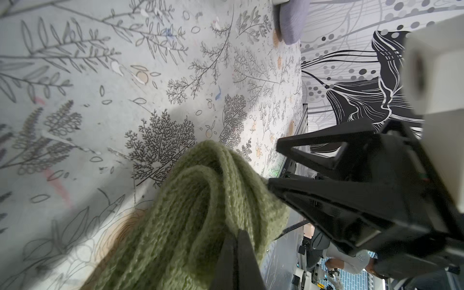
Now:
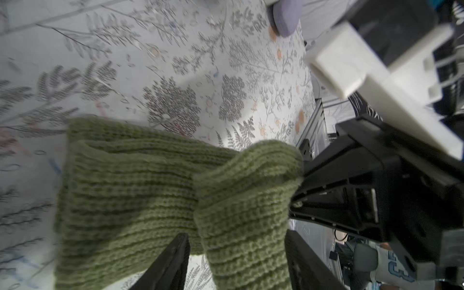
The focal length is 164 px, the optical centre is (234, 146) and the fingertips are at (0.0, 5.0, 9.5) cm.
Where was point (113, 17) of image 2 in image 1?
[75, 25]
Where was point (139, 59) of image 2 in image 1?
[119, 90]
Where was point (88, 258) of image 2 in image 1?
out of view
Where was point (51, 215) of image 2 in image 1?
out of view
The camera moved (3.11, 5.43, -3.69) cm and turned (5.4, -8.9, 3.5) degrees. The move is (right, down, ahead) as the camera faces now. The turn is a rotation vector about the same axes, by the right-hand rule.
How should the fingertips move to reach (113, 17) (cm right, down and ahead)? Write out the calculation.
Same point in image 1: (75, 25)
Lens distortion: small
Without the rotation = (75, 25) rotated by (-5.4, 8.9, -3.5) degrees = (120, 67)
Disparity in y = 67 − 17 = 50 px
Pixels from centre = 67 − 146 = -79 px
Depth = (focal length × move down − pixels from centre × move ahead) / disparity = (164 × 5.43 − (-79) × (-3.69)) / 50 = (890.52 − 291.51) / 50 = 599.01 / 50 = 12.0 cm
Right of the camera ≈ -8.9 cm
Down from the camera ≈ -8.8 cm
From the fingertips = (right, down, depth) − fingertips = (-8.9, -8.8, 12.0) − (0.0, 5.0, 9.5) = (-8.9, -13.8, 2.5) cm
Would closing now pinch that exact spot? no
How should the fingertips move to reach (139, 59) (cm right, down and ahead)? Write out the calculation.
Same point in image 1: (119, 90)
Lens distortion: small
Without the rotation = (119, 90) rotated by (-5.4, 8.9, -3.5) degrees = (153, 116)
Disparity in y = 116 − 59 = 57 px
Pixels from centre = 116 − 146 = -30 px
Depth = (focal length × move down − pixels from centre × move ahead) / disparity = (164 × 5.43 − (-30) × (-3.69)) / 57 = (890.52 − 110.7) / 57 = 779.82 / 57 = 13.7 cm
Right of the camera ≈ -8.0 cm
Down from the camera ≈ -6.8 cm
From the fingertips = (right, down, depth) − fingertips = (-8.0, -6.8, 13.7) − (0.0, 5.0, 9.5) = (-8.0, -11.8, 4.2) cm
Would closing now pinch that exact spot? no
